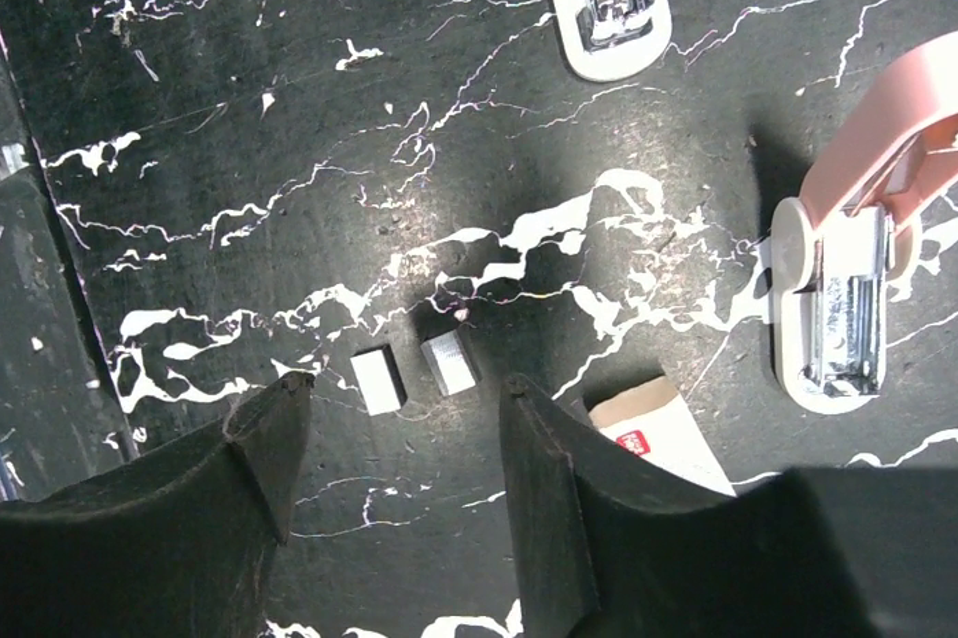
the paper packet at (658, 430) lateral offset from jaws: right: 7 cm
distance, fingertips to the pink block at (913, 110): 12 cm
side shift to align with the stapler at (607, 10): right: 6 cm
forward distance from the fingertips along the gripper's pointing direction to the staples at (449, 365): 4 cm
